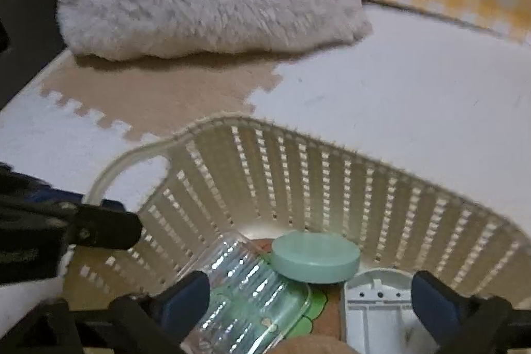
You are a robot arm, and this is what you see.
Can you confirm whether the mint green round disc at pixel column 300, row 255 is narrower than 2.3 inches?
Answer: yep
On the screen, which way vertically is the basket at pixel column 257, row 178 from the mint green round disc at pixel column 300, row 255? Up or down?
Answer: up
